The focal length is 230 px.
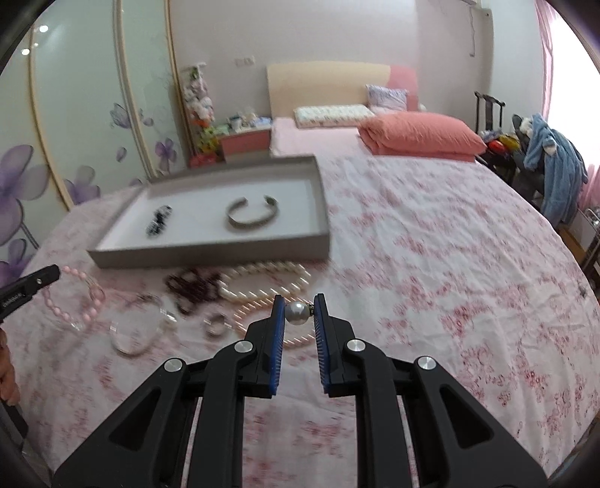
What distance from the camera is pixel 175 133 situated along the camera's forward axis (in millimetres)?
1734

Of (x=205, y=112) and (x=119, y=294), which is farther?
(x=205, y=112)

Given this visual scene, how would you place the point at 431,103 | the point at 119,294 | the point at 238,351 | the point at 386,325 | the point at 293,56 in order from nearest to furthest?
the point at 238,351 → the point at 386,325 → the point at 119,294 → the point at 293,56 → the point at 431,103

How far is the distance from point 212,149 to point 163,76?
910 mm

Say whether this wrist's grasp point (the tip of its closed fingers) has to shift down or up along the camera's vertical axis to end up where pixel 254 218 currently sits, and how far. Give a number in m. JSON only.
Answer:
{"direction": "up", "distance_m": 0.068}

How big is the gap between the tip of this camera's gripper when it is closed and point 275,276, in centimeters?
9.3

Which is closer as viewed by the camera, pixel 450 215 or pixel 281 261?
pixel 281 261

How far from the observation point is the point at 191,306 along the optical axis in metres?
0.195

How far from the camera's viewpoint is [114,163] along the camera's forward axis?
100.2 cm

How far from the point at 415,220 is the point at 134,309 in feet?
1.132

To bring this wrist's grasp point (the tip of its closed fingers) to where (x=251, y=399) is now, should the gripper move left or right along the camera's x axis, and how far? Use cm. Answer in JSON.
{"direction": "left", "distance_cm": 3.5}

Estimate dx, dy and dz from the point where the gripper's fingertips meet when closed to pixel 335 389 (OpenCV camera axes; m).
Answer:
(0.010, 0.008, -0.069)

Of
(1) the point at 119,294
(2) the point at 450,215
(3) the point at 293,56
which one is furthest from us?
(3) the point at 293,56

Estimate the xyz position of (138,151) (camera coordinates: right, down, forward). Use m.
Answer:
(-1.135, -0.647, 1.248)

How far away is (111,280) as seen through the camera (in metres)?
0.223

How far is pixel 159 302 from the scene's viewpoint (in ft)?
0.654

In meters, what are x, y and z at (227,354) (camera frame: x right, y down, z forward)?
(-0.024, 0.036, 0.067)

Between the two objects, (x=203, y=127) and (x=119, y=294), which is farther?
(x=203, y=127)

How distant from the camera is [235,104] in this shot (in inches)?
74.49

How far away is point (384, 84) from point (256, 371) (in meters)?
2.466

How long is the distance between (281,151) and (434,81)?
2019 millimetres

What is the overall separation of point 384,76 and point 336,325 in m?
2.451

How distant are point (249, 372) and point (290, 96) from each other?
2.259m

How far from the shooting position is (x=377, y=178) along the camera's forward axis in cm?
35.9

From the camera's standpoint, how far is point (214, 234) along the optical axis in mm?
274

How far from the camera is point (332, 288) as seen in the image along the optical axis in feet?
0.667

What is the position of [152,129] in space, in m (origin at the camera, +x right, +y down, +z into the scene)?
(-1.139, -0.886, 1.366)
